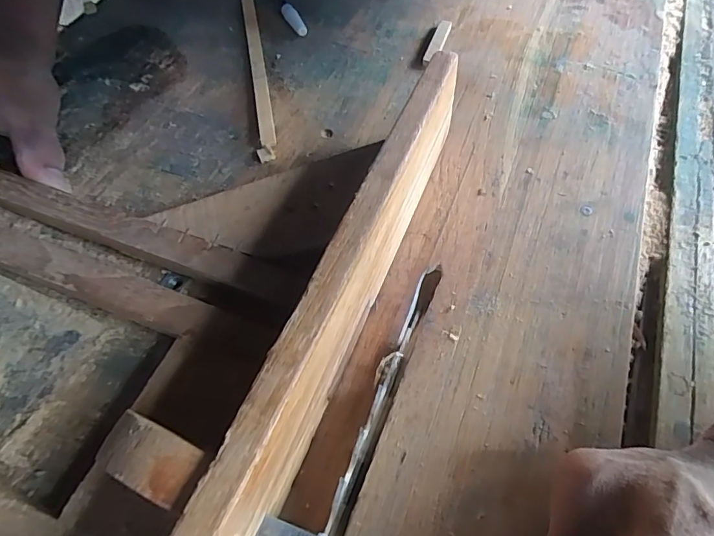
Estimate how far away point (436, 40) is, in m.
0.360
